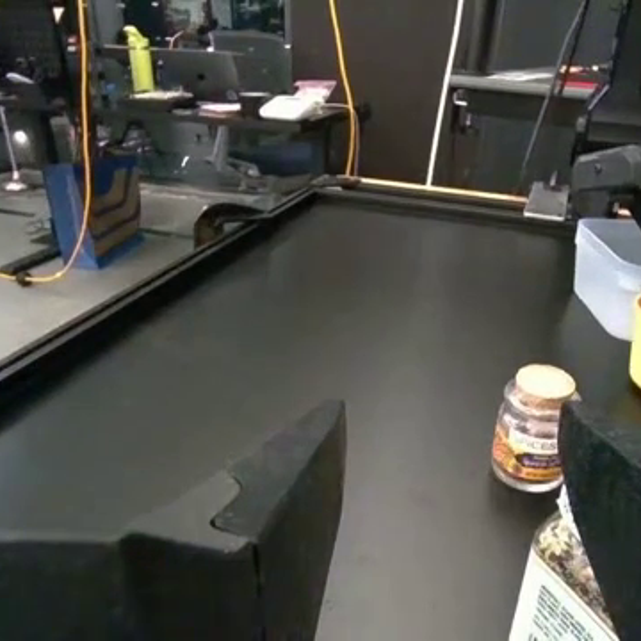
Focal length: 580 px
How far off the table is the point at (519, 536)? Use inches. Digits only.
0.0
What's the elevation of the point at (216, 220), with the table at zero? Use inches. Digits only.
0.6
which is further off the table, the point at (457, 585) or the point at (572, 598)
point at (572, 598)
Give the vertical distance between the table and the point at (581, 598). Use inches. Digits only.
3.1
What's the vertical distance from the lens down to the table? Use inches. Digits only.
8.7
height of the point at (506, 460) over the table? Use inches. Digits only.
0.7
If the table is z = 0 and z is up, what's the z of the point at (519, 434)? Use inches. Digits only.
1.5
